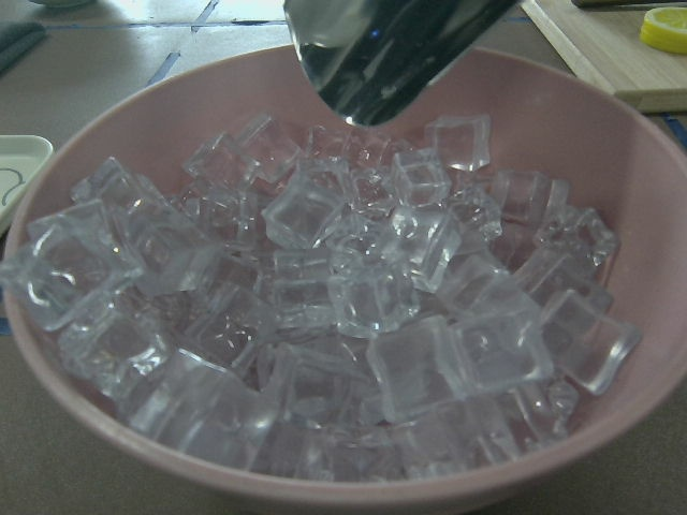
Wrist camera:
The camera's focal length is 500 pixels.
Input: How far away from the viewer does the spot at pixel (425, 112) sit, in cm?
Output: 22.8
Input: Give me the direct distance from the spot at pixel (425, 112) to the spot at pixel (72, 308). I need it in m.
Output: 0.167
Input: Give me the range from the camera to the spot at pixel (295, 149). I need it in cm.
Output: 23.4
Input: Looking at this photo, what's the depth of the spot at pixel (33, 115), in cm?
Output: 39.2
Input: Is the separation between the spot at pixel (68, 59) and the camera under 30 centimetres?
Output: No
